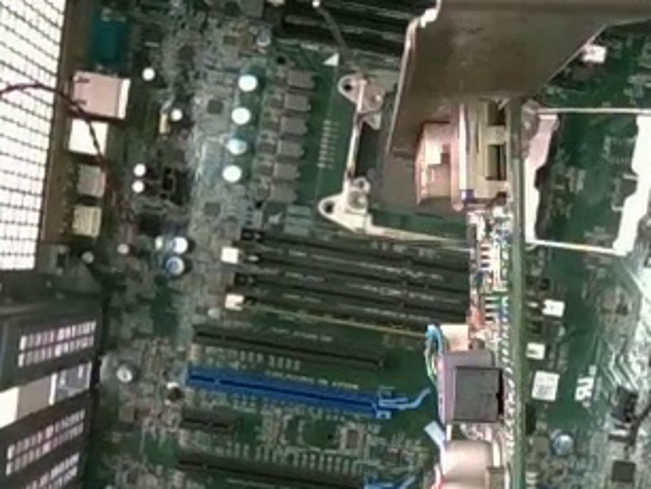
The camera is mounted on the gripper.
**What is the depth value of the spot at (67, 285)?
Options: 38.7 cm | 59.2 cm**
38.7 cm

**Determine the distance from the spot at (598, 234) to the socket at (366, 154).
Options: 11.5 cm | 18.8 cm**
11.5 cm

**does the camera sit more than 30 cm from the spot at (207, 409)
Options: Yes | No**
Yes

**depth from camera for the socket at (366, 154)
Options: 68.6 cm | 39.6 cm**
39.6 cm

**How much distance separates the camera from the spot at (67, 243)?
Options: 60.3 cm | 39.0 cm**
39.0 cm

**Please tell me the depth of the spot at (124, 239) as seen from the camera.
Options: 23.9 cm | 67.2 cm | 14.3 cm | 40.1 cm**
40.1 cm

